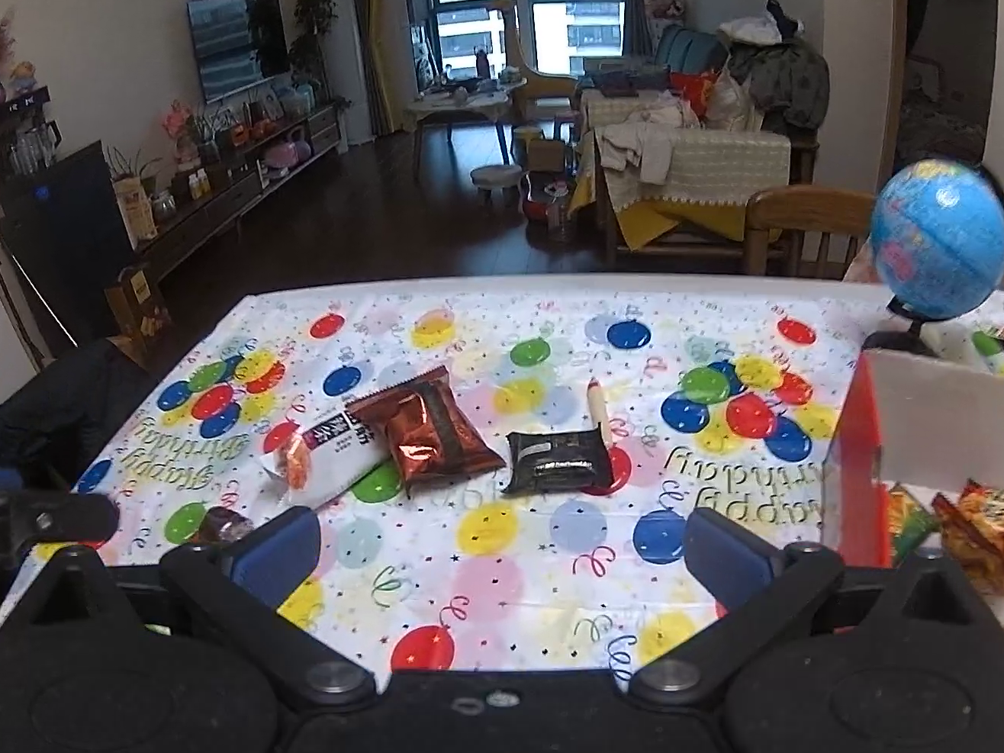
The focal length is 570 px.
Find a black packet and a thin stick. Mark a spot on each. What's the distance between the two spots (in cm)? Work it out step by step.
Black packet: at (555, 464), depth ≈ 38.9 cm
Thin stick: at (597, 407), depth ≈ 45.6 cm
Offset across the image ≈ 5.4 cm
Depth offset = 45.6 − 38.9 = 6.7 cm
Total distance = √(offset across the image² + depth offset²) = √(5.4² + 6.7²) = 8.6 cm
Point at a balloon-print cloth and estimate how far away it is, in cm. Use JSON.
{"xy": [517, 593], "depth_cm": 33.2}
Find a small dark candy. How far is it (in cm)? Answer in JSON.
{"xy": [223, 525], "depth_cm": 36.0}
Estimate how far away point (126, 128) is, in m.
2.276
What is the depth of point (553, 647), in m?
0.301
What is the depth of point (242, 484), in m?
0.423
